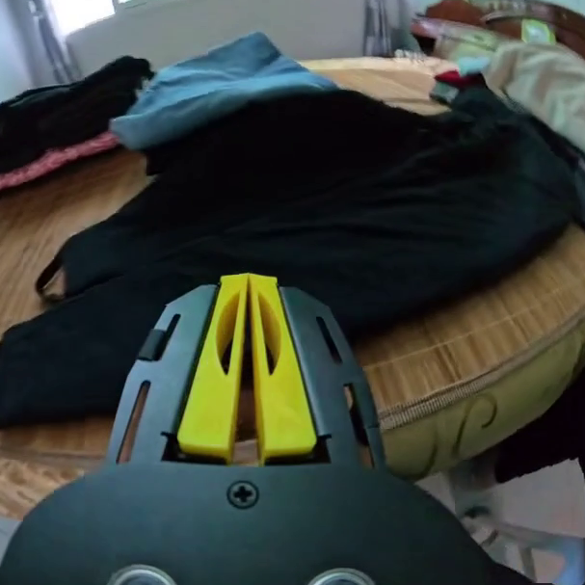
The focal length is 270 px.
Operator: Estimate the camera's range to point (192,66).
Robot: 21.7 inches
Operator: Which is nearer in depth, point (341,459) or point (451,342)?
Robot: point (341,459)
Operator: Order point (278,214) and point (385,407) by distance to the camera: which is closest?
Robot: point (385,407)
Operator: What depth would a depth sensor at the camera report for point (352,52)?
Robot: 86.1 inches
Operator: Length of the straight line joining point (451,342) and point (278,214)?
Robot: 10.7 inches
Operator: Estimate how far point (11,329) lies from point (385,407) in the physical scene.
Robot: 19.2 inches
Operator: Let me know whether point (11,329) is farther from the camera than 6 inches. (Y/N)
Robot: Y
